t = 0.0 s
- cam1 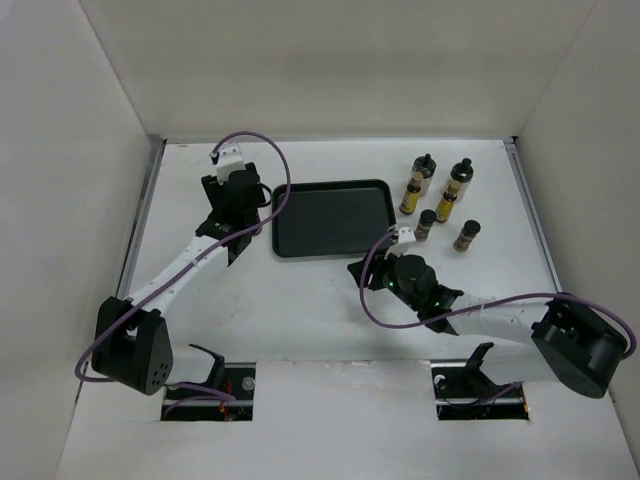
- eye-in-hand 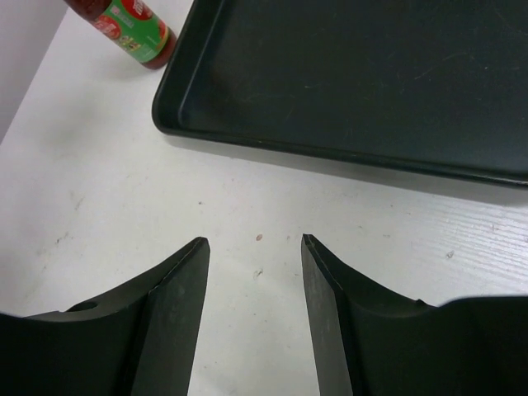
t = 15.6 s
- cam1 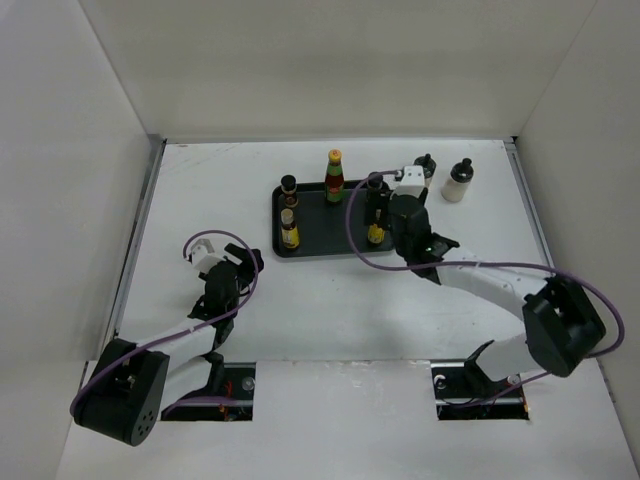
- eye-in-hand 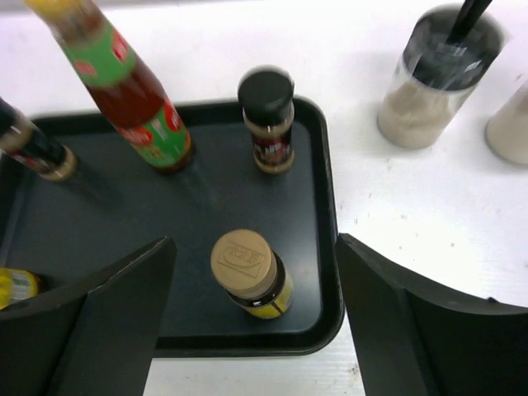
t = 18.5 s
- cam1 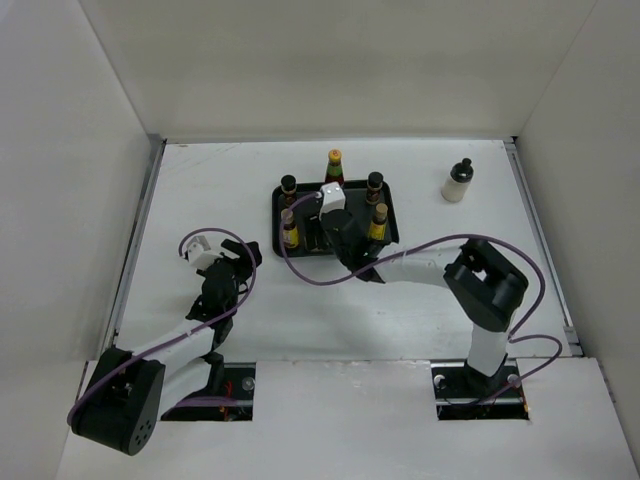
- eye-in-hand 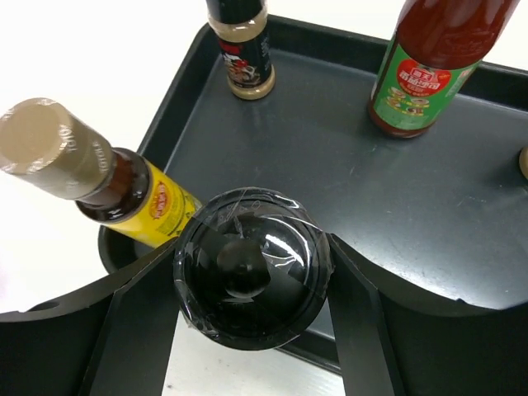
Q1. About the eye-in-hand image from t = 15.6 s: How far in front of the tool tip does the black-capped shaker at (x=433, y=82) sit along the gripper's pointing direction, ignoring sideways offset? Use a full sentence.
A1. Along where the gripper points, the separation between its tips and the black-capped shaker at (x=433, y=82) is 5.5 in.

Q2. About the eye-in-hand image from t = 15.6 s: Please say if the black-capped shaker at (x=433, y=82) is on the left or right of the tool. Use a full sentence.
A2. With the gripper as reference, the black-capped shaker at (x=433, y=82) sits to the right.

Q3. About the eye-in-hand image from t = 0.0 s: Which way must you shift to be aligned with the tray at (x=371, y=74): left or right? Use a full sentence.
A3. To center on the tray at (x=371, y=74), the arm must translate right.

